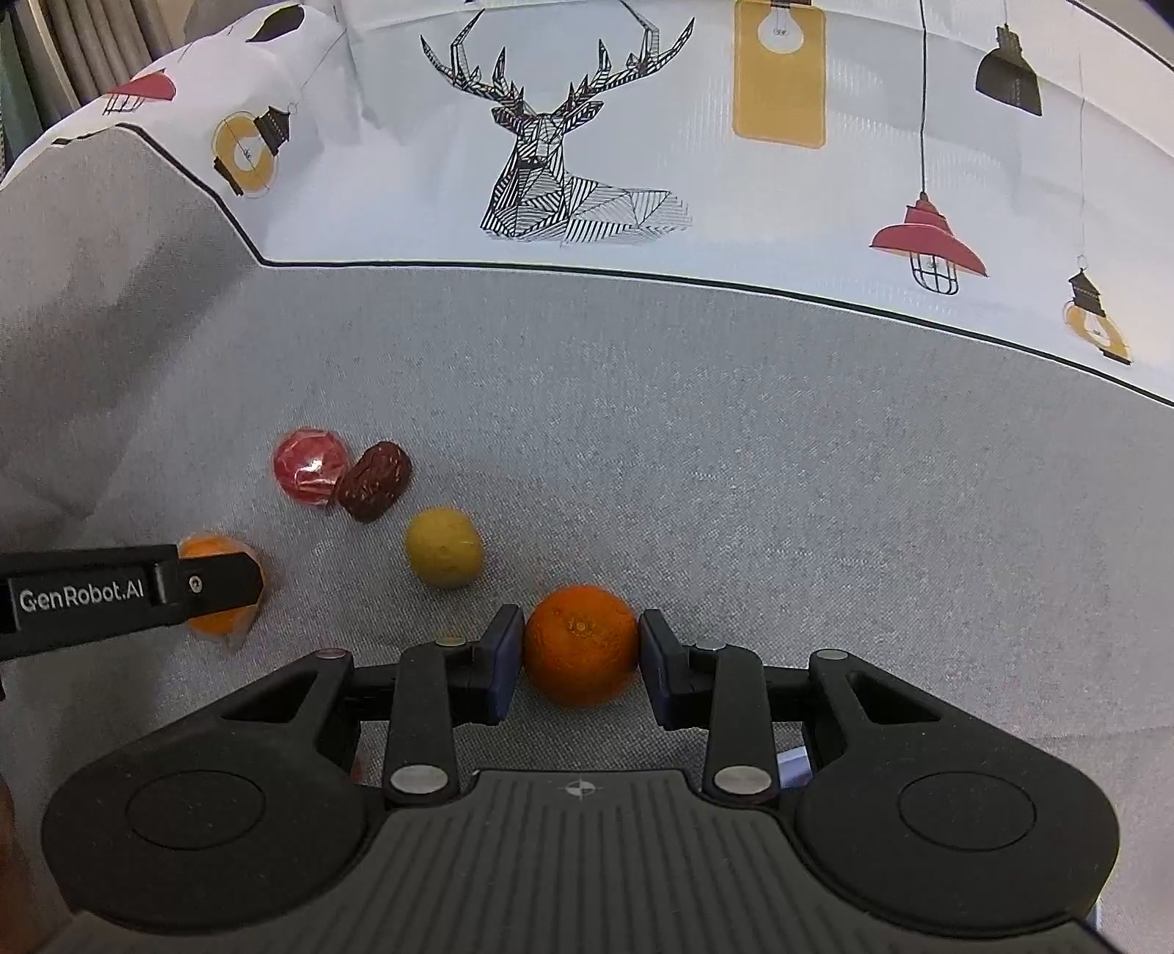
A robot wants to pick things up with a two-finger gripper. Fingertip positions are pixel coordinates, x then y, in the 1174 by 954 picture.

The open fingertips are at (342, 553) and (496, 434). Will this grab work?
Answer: No

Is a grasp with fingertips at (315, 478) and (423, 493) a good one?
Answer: No

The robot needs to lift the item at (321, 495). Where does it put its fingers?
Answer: [[277, 534], [424, 426]]

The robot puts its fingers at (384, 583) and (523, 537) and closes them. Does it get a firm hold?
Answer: Yes

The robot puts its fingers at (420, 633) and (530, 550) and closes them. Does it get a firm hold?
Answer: No

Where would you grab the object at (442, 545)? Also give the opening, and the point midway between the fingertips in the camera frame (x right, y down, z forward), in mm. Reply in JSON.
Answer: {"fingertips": [[397, 597], [504, 520]], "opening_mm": 48, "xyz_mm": [-47, 23, 192]}

